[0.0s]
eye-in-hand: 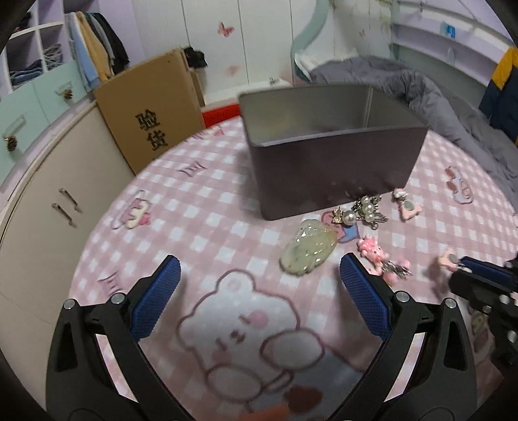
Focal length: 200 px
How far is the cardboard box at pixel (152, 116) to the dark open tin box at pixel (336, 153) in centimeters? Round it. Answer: 93 centimetres.
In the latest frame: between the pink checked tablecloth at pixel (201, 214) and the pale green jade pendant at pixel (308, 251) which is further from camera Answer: The pink checked tablecloth.
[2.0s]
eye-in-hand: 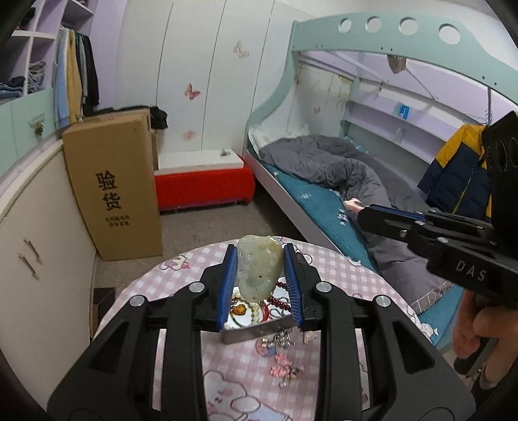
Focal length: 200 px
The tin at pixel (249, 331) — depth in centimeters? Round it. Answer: 20 centimetres.
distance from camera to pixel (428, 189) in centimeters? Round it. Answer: 108 centimetres.
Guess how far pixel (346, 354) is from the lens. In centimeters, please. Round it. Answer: 4 centimetres.
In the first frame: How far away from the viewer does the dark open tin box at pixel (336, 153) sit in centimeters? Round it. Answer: 11 centimetres.
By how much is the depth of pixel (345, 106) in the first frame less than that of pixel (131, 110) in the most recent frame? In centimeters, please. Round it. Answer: 86 centimetres.
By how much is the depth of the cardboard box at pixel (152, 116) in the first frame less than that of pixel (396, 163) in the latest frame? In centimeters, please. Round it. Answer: 78 centimetres.
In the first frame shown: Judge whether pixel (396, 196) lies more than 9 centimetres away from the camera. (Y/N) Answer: Y.
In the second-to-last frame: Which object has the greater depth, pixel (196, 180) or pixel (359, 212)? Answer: Pixel (196, 180).
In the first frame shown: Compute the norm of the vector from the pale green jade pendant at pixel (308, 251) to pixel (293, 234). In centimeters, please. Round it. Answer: 2 centimetres.
